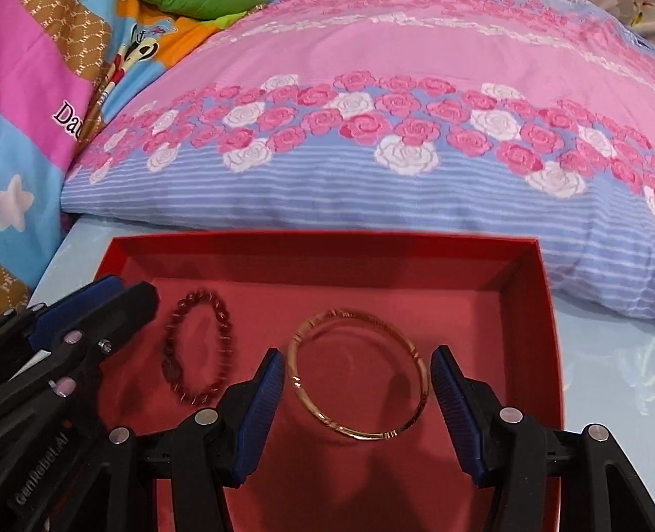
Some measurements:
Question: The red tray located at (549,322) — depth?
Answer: Around 9.6 cm

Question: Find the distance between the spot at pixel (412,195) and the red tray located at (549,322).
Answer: Around 9.2 cm

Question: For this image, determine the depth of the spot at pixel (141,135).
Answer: Around 26.7 cm

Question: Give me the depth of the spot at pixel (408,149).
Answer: Around 17.7 cm

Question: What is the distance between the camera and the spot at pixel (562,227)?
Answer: Around 12.2 cm

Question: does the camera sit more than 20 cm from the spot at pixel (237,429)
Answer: Nope

